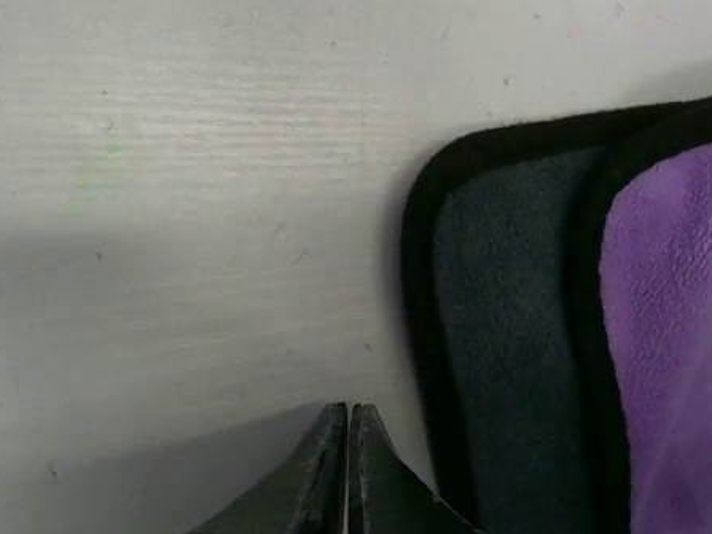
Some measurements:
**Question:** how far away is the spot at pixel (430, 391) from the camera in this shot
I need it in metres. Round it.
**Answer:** around 0.16 m

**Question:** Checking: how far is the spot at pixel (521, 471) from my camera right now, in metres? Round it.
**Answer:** around 0.17 m

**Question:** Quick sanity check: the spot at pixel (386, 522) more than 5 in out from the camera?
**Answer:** no

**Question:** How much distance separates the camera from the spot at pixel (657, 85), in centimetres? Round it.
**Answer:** around 19 cm

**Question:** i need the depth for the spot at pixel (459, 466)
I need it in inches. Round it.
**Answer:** around 6 in

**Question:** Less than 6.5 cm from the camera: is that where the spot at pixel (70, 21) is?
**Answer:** no

